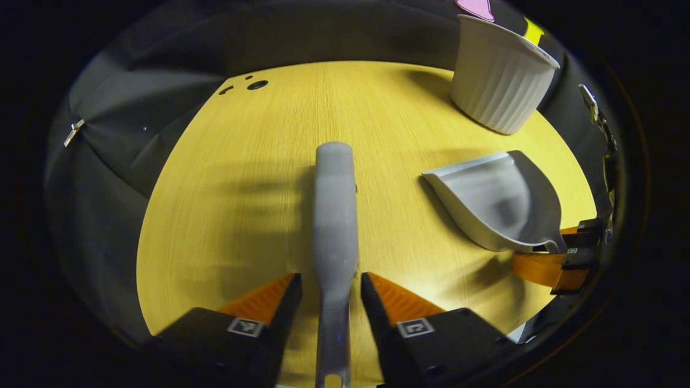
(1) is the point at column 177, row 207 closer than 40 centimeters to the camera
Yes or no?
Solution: Yes.
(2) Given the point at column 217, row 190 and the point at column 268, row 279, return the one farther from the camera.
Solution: The point at column 217, row 190.
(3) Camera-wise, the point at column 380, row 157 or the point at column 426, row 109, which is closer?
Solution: The point at column 380, row 157.
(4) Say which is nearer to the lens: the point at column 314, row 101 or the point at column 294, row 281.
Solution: The point at column 294, row 281.
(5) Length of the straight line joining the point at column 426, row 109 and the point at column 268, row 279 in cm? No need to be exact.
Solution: Around 35 centimeters.
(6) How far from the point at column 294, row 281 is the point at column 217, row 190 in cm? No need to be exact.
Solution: Around 15 centimeters.
